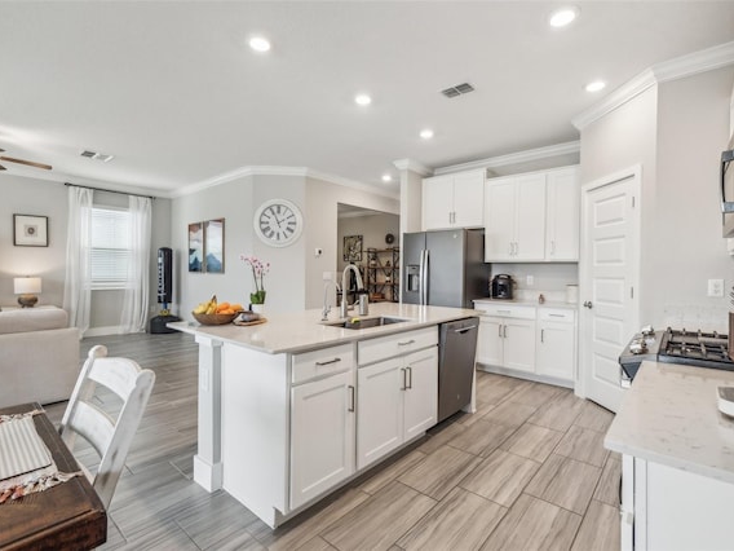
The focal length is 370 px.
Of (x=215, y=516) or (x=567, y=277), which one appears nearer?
(x=215, y=516)

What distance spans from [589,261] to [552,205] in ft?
2.90

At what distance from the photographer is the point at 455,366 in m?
2.91

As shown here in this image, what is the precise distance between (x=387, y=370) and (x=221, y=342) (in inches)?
38.4

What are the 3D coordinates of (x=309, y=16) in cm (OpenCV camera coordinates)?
(-33, -148, 210)

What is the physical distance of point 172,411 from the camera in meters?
3.13

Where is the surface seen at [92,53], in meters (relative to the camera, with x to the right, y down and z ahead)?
(-1.85, -1.49, 2.47)

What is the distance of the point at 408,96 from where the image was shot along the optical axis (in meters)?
3.06

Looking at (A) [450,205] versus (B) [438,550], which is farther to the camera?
(A) [450,205]

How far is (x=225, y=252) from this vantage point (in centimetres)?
583

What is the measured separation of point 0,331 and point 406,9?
3876 millimetres

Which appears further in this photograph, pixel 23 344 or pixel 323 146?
pixel 323 146

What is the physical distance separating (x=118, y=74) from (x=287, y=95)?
1240 mm

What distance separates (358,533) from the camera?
1723 millimetres

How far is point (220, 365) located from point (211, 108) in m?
2.47

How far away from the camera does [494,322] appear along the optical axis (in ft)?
14.1

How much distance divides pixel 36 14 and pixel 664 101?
13.4 feet

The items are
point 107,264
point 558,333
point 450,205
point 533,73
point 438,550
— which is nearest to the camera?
point 438,550

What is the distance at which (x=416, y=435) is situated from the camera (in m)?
2.54

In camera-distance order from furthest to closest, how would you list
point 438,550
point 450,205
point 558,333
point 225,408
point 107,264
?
point 107,264, point 450,205, point 558,333, point 225,408, point 438,550

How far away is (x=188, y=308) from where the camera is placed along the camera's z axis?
672 centimetres

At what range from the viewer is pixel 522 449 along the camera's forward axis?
2.56 m

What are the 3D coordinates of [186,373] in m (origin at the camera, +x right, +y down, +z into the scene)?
(-2.06, 1.12, 4.20)
